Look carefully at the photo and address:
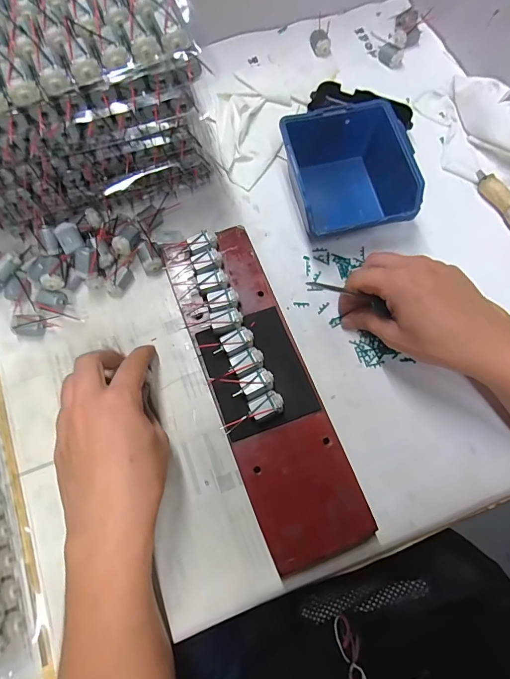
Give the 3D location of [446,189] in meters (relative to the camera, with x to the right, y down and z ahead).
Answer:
(0.213, -0.167, 0.429)

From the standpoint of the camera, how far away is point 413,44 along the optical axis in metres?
0.476

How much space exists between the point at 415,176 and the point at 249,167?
0.569 ft

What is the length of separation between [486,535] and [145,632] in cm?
112.7

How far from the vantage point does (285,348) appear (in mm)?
336

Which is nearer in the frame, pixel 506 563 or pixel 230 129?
pixel 230 129

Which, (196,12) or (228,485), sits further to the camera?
(196,12)

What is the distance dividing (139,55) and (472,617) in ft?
1.652

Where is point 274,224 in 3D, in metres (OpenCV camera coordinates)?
(0.021, -0.120, 0.403)

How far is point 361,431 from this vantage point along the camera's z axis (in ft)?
1.121

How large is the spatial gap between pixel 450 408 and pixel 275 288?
0.639 ft

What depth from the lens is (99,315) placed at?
0.372 m

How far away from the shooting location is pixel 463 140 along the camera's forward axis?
436 mm

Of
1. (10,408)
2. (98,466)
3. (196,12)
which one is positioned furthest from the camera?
(196,12)

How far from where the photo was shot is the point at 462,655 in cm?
31.1

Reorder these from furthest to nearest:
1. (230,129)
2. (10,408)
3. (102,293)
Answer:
(230,129) > (102,293) > (10,408)

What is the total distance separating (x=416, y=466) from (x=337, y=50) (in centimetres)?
50.3

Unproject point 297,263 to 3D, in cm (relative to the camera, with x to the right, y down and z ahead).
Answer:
(4.3, -7.7, 38.8)

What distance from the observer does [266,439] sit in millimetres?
312

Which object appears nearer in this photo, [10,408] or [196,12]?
[10,408]

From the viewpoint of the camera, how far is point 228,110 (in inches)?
17.30

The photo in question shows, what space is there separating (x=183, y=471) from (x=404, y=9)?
24.36 inches

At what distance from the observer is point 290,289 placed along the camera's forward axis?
38.0cm
